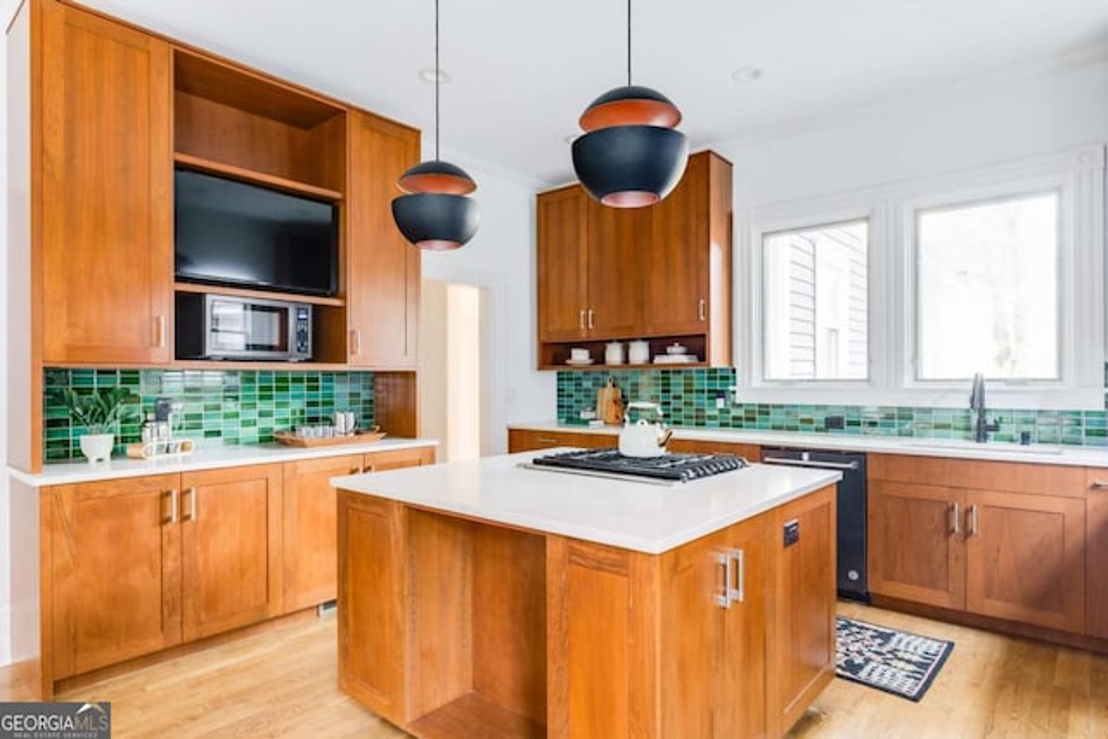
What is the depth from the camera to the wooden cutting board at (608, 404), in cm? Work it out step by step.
Edges: (611, 377), (608, 425)
Real span across the line of sight ≈ 36.2 cm
Apparent span = √((611 − 608)² + (425 − 377)²) = 48 px
Focal length ≈ 660 px
Distance from the camera = focal length × real span / apparent span = 660 × 36.2 / 48 = 497.8 cm
